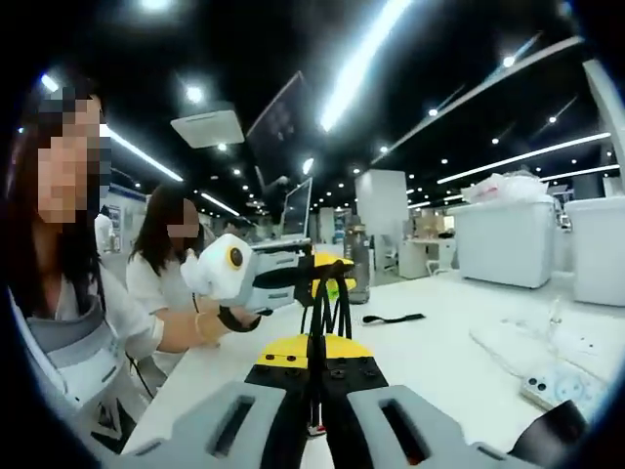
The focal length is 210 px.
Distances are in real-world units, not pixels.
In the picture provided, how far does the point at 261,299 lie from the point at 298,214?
688 millimetres

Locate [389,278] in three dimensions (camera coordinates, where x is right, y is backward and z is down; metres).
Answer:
(1.265, -3.762, 0.846)

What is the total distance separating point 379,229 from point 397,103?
2.904 metres

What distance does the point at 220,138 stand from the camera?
2.592 metres

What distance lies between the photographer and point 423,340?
0.302m

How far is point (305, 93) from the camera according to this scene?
660 mm

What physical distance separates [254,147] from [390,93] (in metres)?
2.525

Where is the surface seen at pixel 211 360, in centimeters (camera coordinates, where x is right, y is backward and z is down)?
(-18.5, -25.8, 20.7)

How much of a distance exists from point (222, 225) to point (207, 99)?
412.0 centimetres

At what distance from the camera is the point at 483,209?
0.522 m

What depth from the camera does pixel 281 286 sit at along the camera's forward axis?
238 mm

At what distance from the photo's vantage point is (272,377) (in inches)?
2.40

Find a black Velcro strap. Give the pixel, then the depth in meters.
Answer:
(393, 319), 0.413 meters

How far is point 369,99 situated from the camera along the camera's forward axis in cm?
265.1

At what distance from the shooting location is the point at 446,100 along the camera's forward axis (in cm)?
228.6

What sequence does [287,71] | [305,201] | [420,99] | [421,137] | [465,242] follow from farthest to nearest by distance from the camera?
[421,137], [420,99], [287,71], [305,201], [465,242]

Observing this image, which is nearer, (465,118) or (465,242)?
(465,242)

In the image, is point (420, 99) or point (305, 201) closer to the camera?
point (305, 201)
